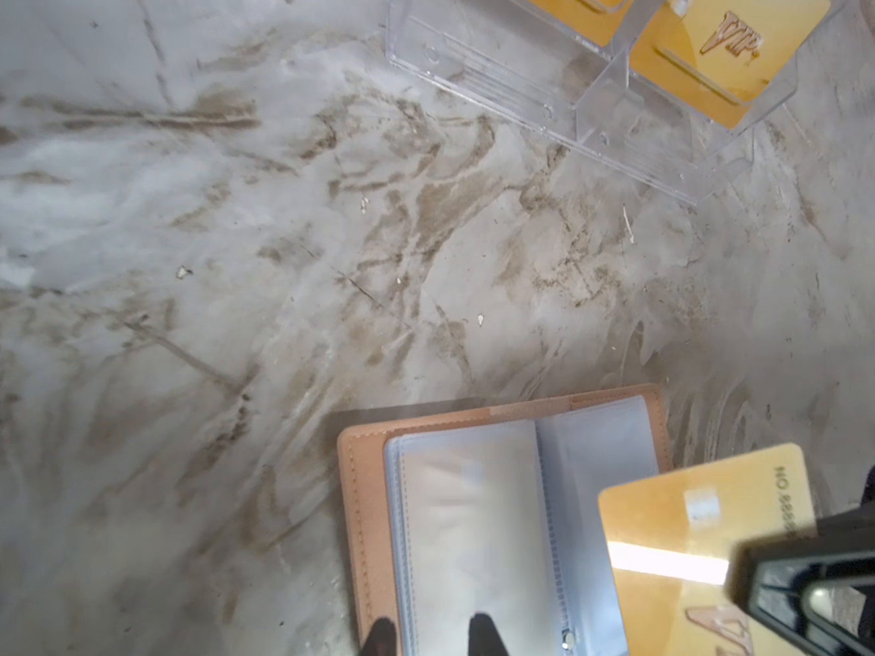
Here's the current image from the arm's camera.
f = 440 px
If the gold card at 694,526 were knocked straight sideways toward the closer of the photo's left and right edges, which edge would it head for, right or left? -> Right
If a gripper meant to grasp the rightmost of the sleeve at 465,526 or the gold card at 694,526 in the image slipped onto the other one, which did it end up grasping? -> The sleeve
